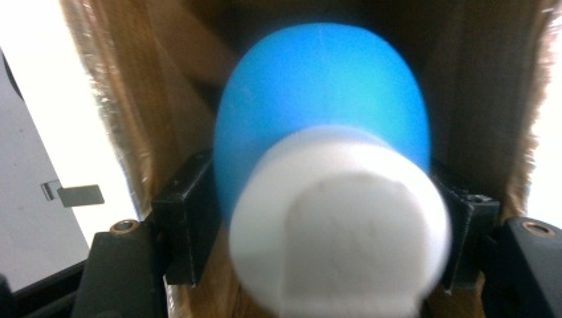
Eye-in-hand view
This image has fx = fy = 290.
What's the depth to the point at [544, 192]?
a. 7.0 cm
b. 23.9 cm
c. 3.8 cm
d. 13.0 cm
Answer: b.
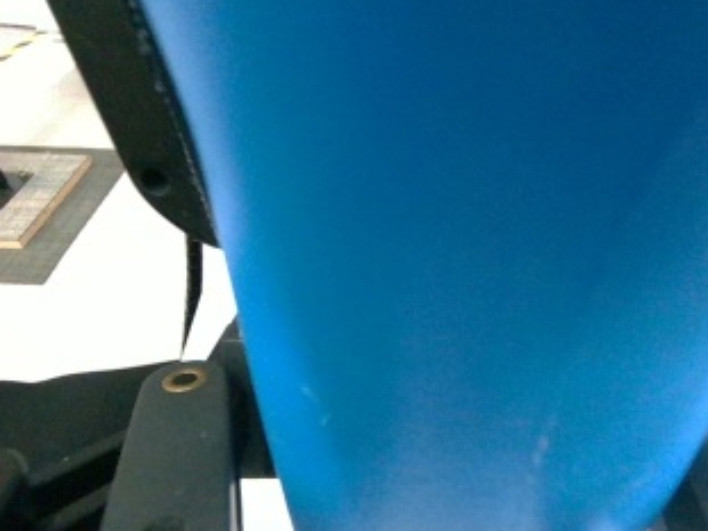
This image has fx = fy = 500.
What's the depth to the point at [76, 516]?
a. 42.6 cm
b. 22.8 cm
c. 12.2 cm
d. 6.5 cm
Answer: d.
